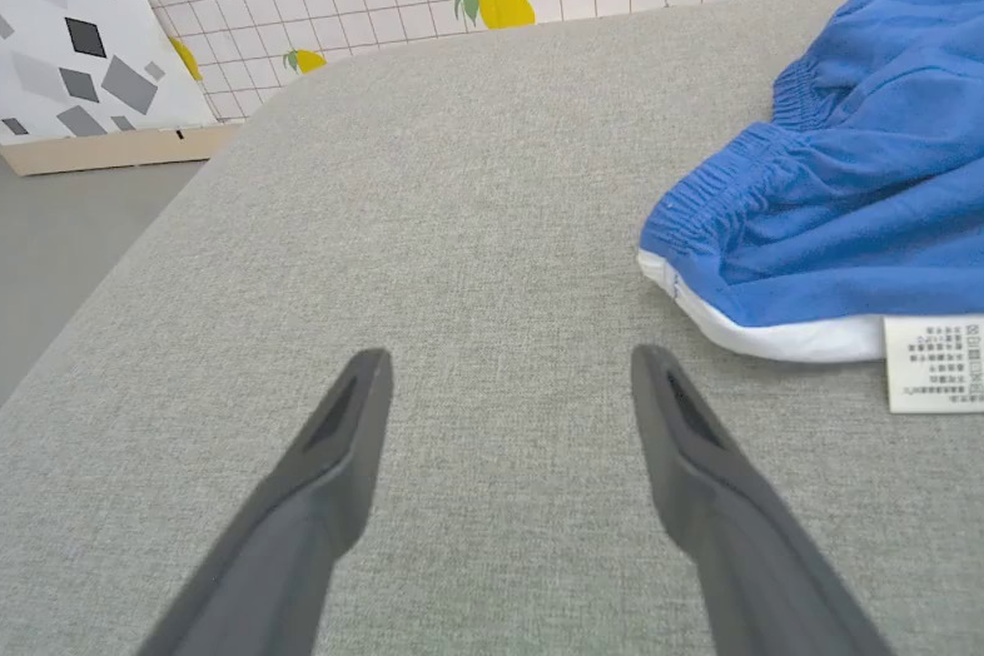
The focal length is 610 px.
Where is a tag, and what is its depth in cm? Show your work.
Position in the image: (942, 362)
Opposite edges: (940, 318), (940, 413)
Apparent span = 413 - 318 = 95 px
True span ≈ 2.7 cm
Distance = focal length × true span / apparent span = 610 × 2.7 / 95 = 17.3 cm
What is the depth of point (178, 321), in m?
0.271
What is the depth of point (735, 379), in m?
0.186
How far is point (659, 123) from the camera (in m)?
0.285
